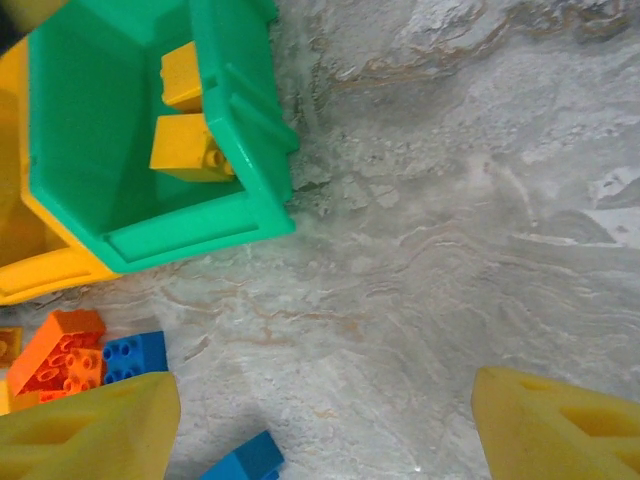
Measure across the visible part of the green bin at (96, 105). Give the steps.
Physical size ~ 13.8 cm
Opposite edges: (30, 136), (296, 136)
Size in pixels = 296 - 30 = 266 px
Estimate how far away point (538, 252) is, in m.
0.173
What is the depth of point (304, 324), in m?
0.216
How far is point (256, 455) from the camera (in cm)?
19.6
